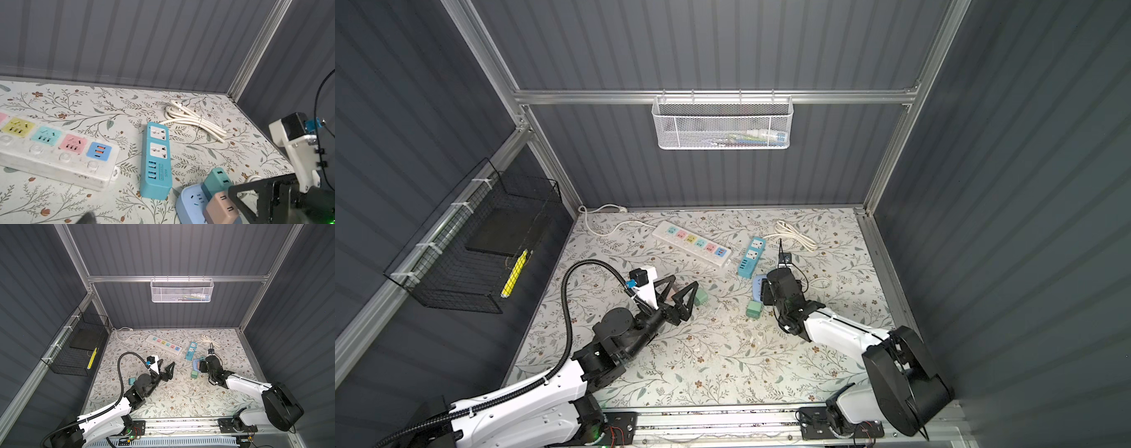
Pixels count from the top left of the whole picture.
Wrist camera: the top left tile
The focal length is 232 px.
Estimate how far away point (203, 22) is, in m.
0.706
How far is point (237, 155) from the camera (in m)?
0.599
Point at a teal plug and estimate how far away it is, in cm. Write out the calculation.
Pixel: (215, 181)
Opposite edges: (201, 190), (227, 175)
Size in pixels = sqrt((227 - 201)**2 + (190 - 175)**2) = 30 px
True size ~ 5.3 cm
Distance = focal length * true size / size in pixels = 232 * 5.3 / 30 = 41.0 cm
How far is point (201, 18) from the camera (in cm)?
69.3
